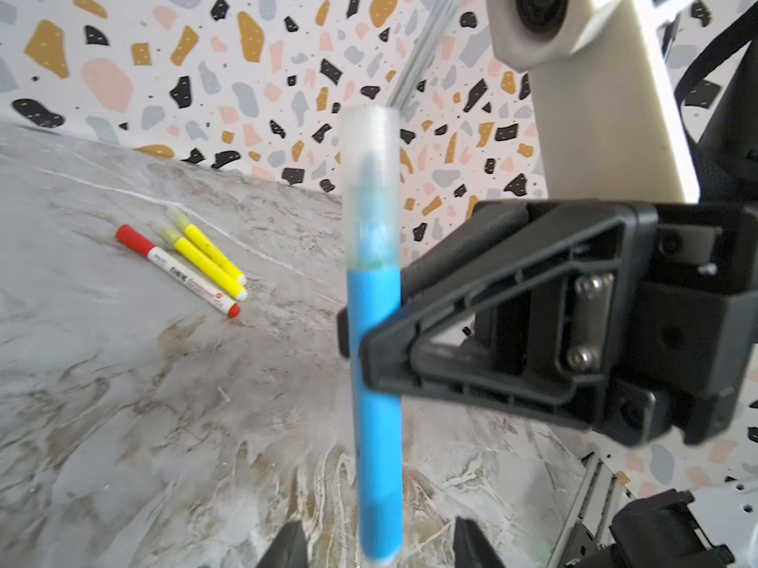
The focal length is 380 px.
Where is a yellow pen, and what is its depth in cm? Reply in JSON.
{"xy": [196, 235], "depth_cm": 45.0}
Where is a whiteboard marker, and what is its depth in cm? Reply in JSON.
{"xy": [136, 242], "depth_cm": 39.4}
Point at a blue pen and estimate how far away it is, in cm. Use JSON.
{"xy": [370, 124], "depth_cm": 9.3}
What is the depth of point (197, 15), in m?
0.51
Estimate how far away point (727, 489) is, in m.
0.33
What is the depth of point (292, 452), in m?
0.34
